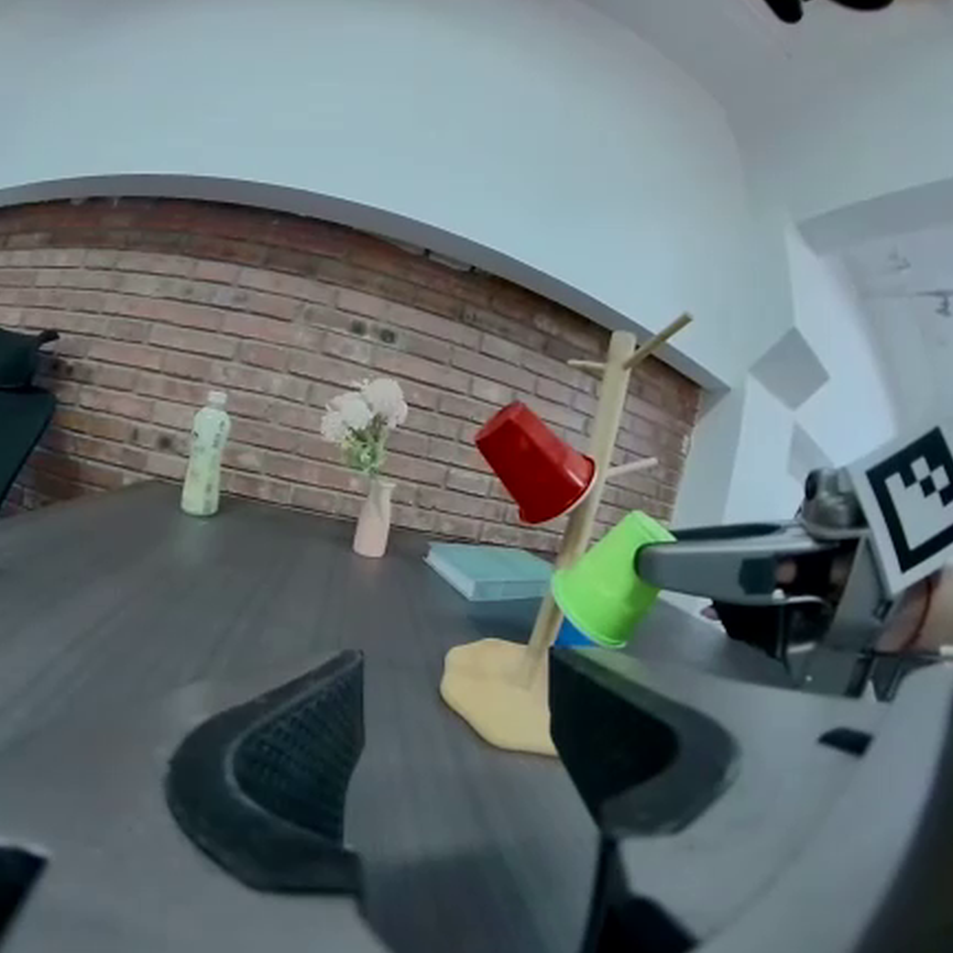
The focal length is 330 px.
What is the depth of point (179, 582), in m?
0.299
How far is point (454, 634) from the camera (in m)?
0.369
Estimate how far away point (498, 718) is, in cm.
22.9
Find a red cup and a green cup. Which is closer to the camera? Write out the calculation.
Red cup: at (544, 472), depth ≈ 22.7 cm
Green cup: at (597, 593), depth ≈ 19.4 cm
Comparison: 19.4 < 22.7
Answer: green cup
